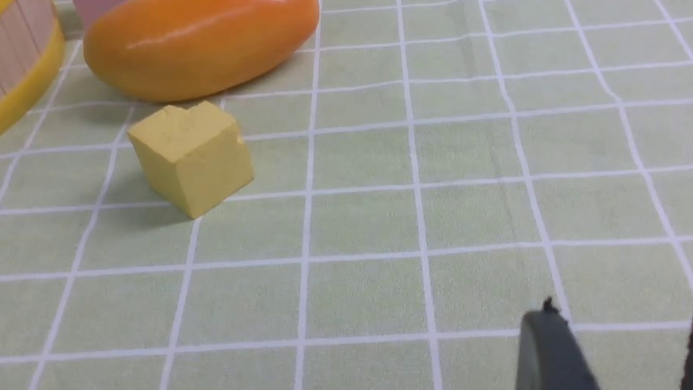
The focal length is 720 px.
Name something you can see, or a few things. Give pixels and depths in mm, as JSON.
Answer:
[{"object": "yellow cube", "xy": [193, 154], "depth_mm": 304}]

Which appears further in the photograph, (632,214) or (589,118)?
(589,118)

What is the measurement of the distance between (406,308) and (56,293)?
0.14m

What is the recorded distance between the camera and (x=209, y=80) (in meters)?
0.37

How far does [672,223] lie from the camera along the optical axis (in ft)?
0.97

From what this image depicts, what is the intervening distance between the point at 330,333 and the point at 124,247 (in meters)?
0.10

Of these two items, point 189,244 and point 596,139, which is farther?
point 596,139

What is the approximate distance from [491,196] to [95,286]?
0.17 m

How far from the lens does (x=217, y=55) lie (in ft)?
1.19

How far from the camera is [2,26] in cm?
36.3

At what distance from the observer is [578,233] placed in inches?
11.66

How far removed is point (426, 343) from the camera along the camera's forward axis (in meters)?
0.27

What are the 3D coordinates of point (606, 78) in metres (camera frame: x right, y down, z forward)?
(0.131, -0.059, 0.368)

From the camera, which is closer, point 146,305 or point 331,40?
point 146,305

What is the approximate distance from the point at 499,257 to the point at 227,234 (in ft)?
0.38

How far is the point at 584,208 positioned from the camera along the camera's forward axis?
306 millimetres

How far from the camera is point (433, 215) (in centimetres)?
31.0

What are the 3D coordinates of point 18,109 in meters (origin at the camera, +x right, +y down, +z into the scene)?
(-0.176, -0.046, 0.383)
